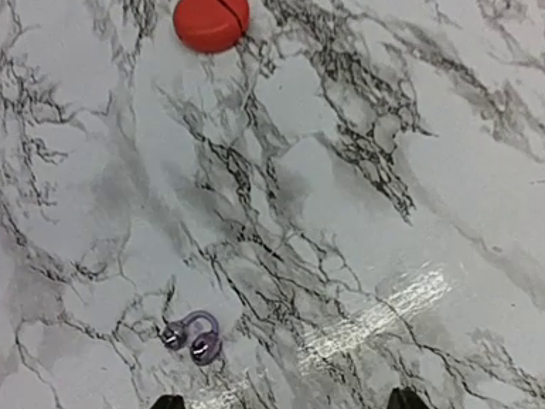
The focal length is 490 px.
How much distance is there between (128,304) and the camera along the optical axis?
10.01 inches

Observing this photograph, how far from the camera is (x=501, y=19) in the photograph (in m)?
0.309

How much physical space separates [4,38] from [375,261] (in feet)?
0.992

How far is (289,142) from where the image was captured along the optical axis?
282 millimetres

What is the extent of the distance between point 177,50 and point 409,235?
0.186 metres

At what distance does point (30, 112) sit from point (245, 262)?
174 mm

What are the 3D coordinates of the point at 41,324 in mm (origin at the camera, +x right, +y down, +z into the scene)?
(-130, 69, 251)

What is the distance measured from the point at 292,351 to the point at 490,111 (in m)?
0.191

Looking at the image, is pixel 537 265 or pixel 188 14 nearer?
pixel 537 265

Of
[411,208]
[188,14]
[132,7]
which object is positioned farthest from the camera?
[132,7]

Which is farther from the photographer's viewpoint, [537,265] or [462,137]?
[462,137]

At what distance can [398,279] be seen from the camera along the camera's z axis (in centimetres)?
25.6

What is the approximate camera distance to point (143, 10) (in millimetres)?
315

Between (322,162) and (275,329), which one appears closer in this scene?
(275,329)

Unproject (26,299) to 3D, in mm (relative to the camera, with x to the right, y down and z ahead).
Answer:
(-142, 56, 255)

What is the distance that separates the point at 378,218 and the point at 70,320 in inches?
7.12

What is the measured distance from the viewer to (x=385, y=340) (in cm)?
24.6

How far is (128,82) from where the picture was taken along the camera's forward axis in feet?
0.974

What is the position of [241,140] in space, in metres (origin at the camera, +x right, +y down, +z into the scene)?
(-0.018, -0.037, 0.283)

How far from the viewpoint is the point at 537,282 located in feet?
0.828

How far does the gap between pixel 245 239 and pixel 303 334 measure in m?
0.060

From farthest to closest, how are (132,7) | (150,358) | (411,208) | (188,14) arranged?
(132,7)
(188,14)
(411,208)
(150,358)

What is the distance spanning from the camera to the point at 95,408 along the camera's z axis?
0.237m
